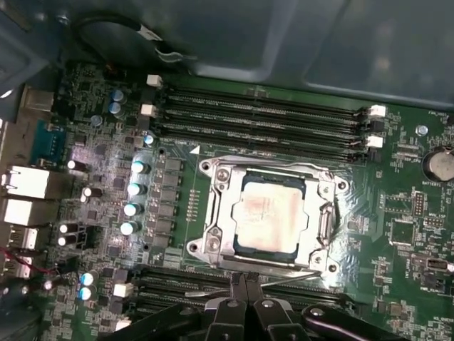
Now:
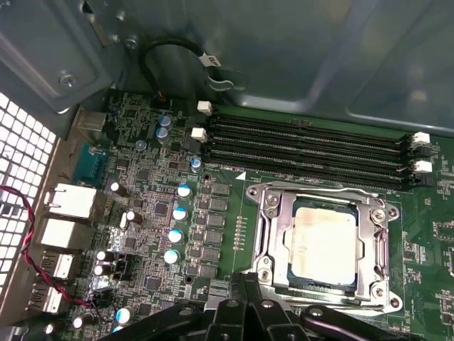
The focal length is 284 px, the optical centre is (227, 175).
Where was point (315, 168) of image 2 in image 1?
[268, 141]
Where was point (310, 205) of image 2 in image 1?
[260, 179]
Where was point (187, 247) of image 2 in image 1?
[144, 218]
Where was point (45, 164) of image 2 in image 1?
out of view
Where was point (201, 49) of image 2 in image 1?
[138, 22]
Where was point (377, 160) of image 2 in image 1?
[332, 132]
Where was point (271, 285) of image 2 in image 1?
[219, 254]
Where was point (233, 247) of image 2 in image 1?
[186, 219]
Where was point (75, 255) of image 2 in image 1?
[40, 228]
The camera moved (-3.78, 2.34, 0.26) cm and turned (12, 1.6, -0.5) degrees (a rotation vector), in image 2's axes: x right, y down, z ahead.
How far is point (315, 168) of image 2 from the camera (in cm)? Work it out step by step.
Match in image 1: (268, 141)
Lens distortion: small
Corrected for the turn = (268, 141) rotated by (-12, -1.6, 0.5) degrees = (260, 201)
Parallax in x = 260 - 315 = -55 px
Pixels from centre = 260 - 227 = 33 px
Depth = (focal length × move right - pixels from centre × move ahead) / parallax = (284 × (-3.78) - 33 × 0.26) / (-55) = (-1073.52 - 8.58) / (-55) = -1082.1 / (-55) = 19.7 cm
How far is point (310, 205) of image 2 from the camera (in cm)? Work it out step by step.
Match in image 1: (260, 179)
Lens distortion: small
Corrected for the turn = (260, 179) rotated by (-12, -1.6, 0.5) degrees = (252, 240)
Parallax in x = 252 - 310 = -58 px
Pixels from centre = 252 - 227 = 25 px
Depth = (focal length × move right - pixels from centre × move ahead) / parallax = (284 × (-3.78) - 25 × 0.26) / (-58) = (-1073.52 - 6.5) / (-58) = -1080.02 / (-58) = 18.6 cm
